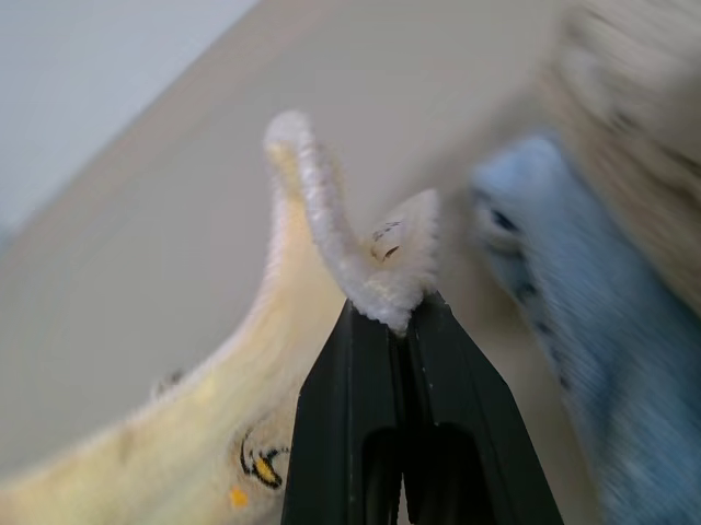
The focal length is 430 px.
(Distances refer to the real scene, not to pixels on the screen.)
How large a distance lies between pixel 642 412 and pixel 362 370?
72 mm

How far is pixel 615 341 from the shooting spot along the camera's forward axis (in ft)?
0.350

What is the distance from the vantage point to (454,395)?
0.064 metres

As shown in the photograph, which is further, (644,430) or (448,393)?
(644,430)

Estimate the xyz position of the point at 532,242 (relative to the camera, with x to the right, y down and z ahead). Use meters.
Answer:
(0.055, -0.006, 0.127)

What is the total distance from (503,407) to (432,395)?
0.036ft

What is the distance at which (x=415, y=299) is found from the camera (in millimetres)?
75

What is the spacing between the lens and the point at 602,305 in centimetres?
11.1

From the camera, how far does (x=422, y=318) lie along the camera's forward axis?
0.238 ft

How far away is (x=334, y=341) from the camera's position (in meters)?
0.072

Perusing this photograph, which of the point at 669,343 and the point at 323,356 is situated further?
the point at 669,343

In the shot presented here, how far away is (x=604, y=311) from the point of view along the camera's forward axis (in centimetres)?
11.0

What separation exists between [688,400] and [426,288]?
6.5 cm

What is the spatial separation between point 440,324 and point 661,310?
68 mm

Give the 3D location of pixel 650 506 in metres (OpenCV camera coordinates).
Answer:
(0.062, 0.050, 0.086)

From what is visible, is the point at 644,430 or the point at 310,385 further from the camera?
the point at 644,430

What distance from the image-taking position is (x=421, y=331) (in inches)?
2.78

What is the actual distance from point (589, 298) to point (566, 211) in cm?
2.7

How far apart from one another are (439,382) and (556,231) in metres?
0.080

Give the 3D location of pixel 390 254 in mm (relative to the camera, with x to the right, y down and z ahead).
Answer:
(10, -2, 98)

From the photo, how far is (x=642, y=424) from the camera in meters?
0.093
